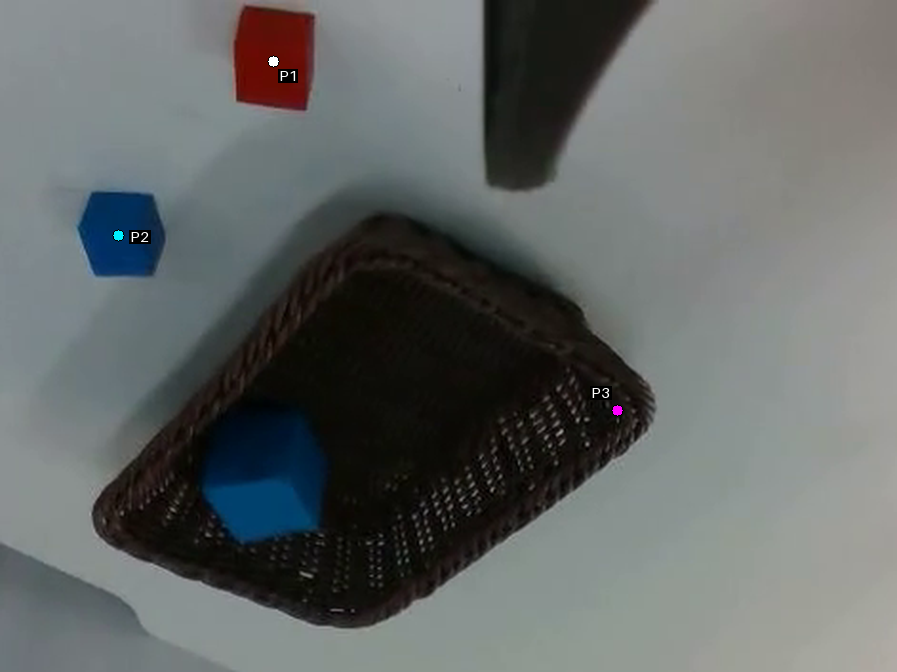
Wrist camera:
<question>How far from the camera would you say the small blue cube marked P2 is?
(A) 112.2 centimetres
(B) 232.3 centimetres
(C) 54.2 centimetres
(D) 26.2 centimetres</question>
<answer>(C)</answer>
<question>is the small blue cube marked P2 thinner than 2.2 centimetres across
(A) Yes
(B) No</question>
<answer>(B)</answer>
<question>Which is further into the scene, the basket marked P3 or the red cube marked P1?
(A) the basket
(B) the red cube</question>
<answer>(A)</answer>
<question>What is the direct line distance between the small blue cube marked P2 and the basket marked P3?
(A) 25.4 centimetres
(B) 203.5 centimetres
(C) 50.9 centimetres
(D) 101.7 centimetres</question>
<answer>(A)</answer>
